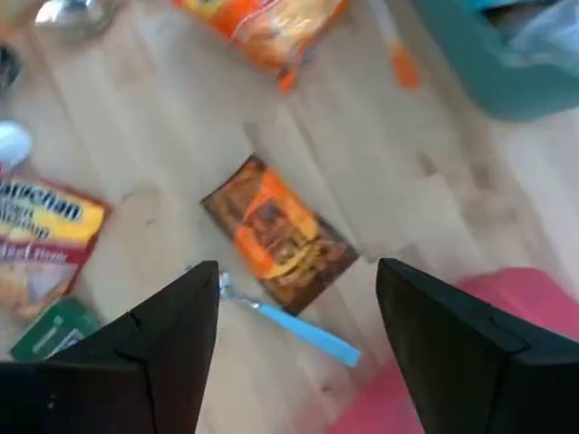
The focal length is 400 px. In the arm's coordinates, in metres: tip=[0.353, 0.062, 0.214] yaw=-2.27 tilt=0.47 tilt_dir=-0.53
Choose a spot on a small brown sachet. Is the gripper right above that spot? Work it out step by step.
Small brown sachet: at (282, 235)
Where the gripper would land: (305, 262)
Offset right in the picture ≈ -0.018 m
Offset up in the picture ≈ 0.021 m
Picture right, in the arm's axes = (cos(yaw), sin(yaw)) = (cos(-2.27), sin(-2.27)) = (-0.644, -0.765)
Picture up, in the arm's axes = (-sin(yaw), cos(yaw)) = (0.765, -0.644)
Move = offset right × picture right + offset up × picture up = -0.018 × (-0.644, -0.765) + 0.021 × (0.765, -0.644) = (0.028, 0.000) m
Target = tip + move = (0.353, 0.062) + (0.028, 0.000) = (0.381, 0.062) m
Distance to move = √(0.028² + 0.000²) = 0.028 m
Lined up (within 0.02 m)? 0.028 ≥ 0.02, so no
